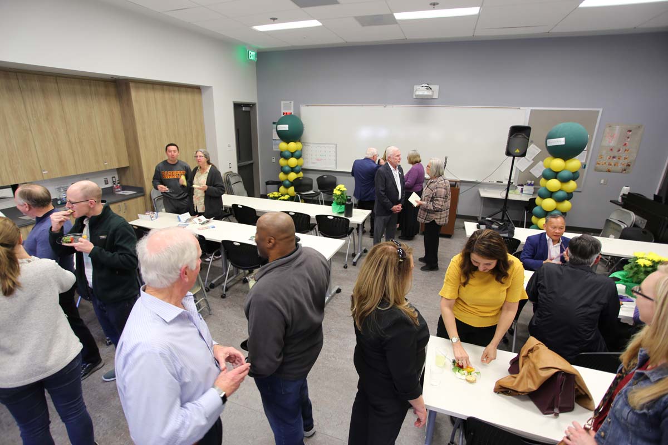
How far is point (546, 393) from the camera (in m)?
1.503
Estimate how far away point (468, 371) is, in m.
1.768
